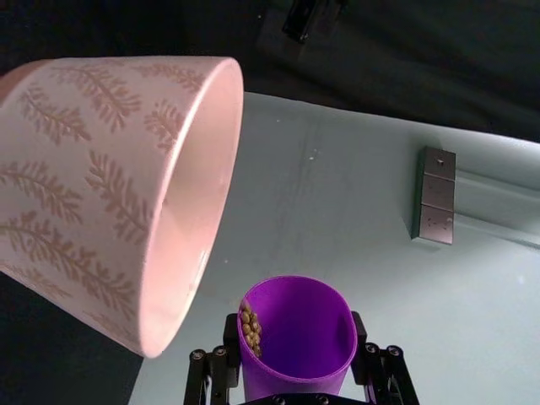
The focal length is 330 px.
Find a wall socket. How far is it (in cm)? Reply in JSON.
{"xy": [434, 197], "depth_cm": 85.3}
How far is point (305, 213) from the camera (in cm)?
82.9
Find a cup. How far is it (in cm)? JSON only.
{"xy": [295, 338], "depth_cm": 16.3}
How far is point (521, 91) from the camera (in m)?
0.795
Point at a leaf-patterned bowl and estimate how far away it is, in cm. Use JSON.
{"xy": [102, 194], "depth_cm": 9.1}
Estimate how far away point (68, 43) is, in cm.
14.4
